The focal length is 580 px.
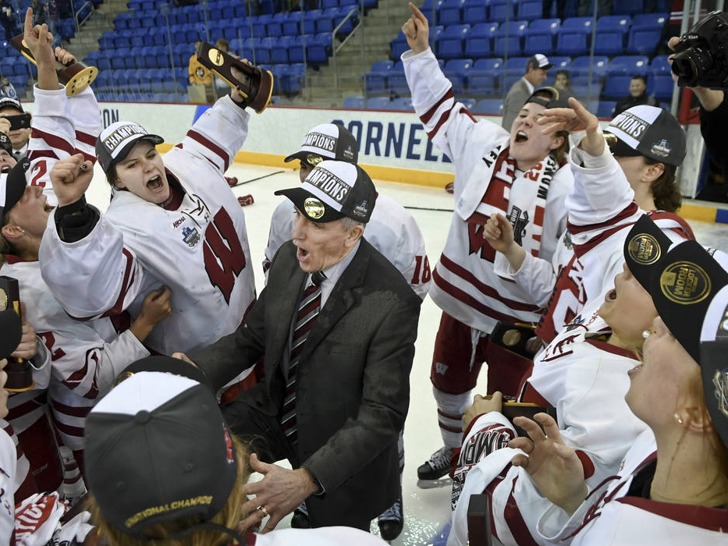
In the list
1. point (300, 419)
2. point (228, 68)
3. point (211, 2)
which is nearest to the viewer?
point (300, 419)

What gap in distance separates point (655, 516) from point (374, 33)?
31.9 ft

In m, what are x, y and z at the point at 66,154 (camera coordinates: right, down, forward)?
(-1.39, -0.55, 2.66)

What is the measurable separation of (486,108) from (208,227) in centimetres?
634

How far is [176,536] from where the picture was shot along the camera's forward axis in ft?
2.84

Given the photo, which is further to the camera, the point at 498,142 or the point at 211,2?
the point at 211,2

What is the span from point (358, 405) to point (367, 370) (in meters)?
0.14

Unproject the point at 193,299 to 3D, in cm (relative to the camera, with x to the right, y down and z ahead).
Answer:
(-64, 10, 217)

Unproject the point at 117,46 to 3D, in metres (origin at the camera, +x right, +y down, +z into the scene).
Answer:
(-6.06, -5.57, 14.04)

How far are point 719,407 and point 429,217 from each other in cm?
602

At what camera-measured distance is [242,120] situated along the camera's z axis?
8.97 feet

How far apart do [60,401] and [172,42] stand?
42.0 feet

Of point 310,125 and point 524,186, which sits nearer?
point 524,186

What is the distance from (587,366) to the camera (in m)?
1.34

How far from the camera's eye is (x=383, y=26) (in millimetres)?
9554

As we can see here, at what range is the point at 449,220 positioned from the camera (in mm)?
6616

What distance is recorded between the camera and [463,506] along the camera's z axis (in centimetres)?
139

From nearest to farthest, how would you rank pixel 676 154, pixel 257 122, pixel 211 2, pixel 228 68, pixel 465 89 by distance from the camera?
pixel 676 154 < pixel 228 68 < pixel 465 89 < pixel 257 122 < pixel 211 2

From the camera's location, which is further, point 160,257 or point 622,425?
point 160,257

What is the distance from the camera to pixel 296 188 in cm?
185

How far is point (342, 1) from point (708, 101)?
9626mm

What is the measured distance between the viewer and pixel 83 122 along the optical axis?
284 cm

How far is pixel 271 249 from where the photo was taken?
108 inches
